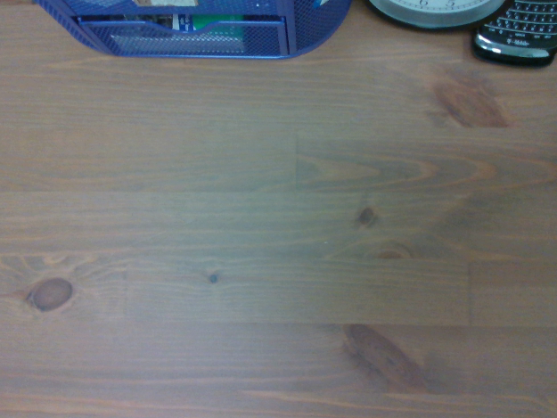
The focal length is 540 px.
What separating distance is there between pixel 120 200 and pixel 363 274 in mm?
184

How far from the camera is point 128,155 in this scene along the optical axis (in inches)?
15.92

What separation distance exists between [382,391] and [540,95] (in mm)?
239

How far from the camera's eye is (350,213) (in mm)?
390

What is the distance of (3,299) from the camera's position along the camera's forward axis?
39.1 cm

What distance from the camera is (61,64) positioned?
417mm

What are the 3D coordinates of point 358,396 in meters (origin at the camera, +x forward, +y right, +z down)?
(0.368, 0.054, 0.126)

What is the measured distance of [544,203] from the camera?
38.3 centimetres

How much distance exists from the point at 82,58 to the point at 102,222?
129 mm

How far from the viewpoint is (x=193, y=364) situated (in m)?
0.378

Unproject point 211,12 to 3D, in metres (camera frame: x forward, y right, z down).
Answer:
(0.355, -0.044, -0.129)

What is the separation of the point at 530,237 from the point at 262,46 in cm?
23.4

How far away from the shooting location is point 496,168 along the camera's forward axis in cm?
38.9

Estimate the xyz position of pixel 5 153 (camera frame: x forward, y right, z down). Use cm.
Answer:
(40.9, -20.4, -4.2)

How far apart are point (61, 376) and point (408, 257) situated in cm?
25.6

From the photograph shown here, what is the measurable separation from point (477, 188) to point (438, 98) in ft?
0.236

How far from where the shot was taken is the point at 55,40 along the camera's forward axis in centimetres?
41.9

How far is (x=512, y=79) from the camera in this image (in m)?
0.396
